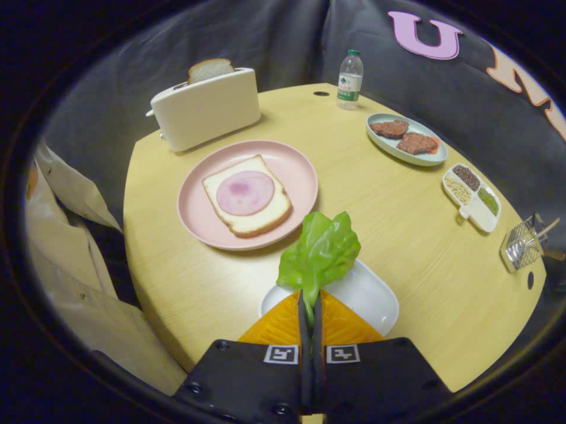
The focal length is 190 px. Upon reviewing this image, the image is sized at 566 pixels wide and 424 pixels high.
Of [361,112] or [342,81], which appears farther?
[361,112]

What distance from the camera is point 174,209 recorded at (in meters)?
0.295

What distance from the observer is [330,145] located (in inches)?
14.32

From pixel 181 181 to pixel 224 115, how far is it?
6.92 inches

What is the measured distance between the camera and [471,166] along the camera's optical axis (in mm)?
301

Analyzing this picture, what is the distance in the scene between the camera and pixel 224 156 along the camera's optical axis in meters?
0.318

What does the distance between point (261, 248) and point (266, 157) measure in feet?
0.581

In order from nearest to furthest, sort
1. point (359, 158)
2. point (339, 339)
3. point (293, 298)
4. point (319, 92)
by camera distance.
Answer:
1. point (339, 339)
2. point (293, 298)
3. point (359, 158)
4. point (319, 92)

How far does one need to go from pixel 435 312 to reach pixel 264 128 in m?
0.522

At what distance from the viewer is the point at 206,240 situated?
21.9 cm

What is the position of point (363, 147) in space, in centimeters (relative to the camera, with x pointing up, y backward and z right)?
(15.7, -35.6, 16.1)

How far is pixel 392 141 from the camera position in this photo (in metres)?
0.356

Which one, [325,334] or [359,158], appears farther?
[359,158]

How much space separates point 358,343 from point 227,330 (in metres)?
0.187

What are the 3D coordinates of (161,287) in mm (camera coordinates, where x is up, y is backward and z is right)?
(-120, -220, -184)

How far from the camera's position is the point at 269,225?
0.238m

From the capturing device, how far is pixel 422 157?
1.044 ft

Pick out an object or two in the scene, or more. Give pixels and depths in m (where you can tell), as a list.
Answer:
- toaster [208, 109]: 0.311 m
- round wooden table [391, 224]: 0.252 m
- white tray [370, 297]
- pink plate [296, 171]: 0.298 m
- bread slice [210, 69]
- leafy greens [321, 253]: 0.139 m
